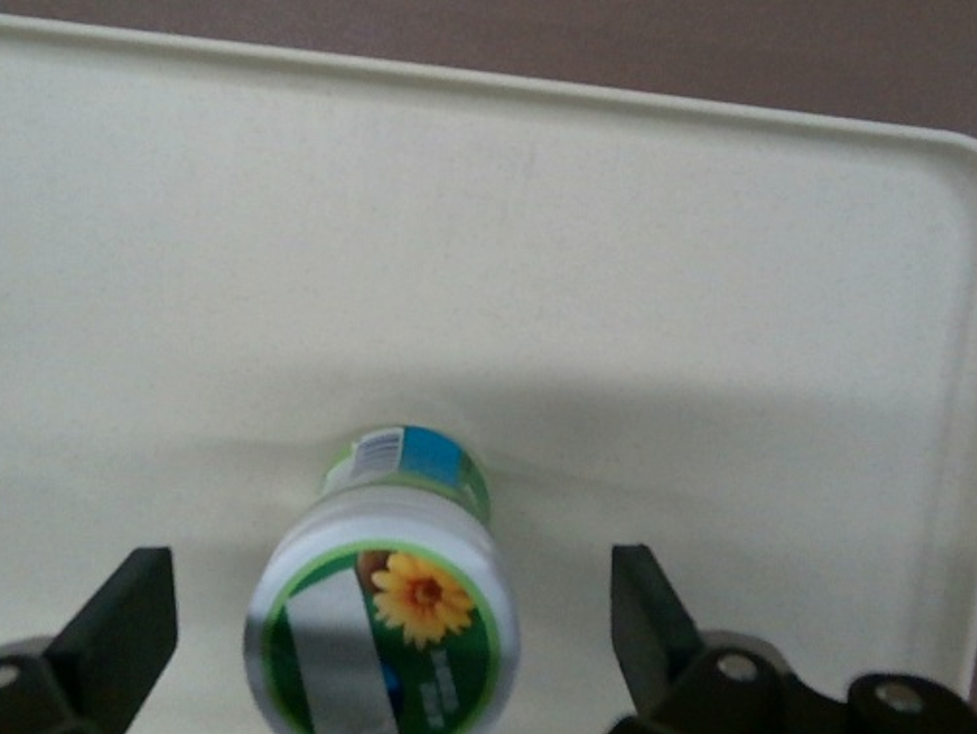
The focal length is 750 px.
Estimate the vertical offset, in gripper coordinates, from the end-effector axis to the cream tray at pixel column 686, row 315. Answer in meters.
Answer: Up by 0.038 m
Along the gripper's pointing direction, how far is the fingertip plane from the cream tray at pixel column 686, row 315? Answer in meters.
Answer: 0.074 m
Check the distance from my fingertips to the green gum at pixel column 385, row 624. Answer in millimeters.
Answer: 15 mm
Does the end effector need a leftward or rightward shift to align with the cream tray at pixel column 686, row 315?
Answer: Right
